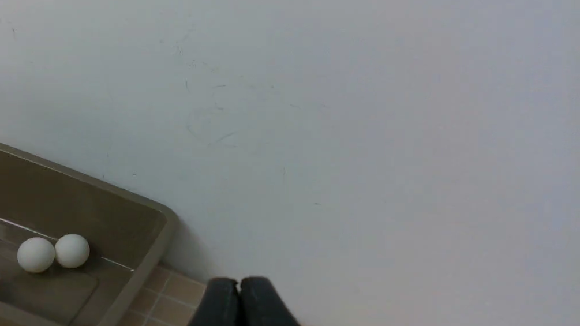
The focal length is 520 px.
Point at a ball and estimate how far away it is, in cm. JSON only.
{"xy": [70, 247], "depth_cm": 61.0}
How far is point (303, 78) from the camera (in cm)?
51.2
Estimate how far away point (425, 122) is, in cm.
49.7
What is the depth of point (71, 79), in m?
0.594
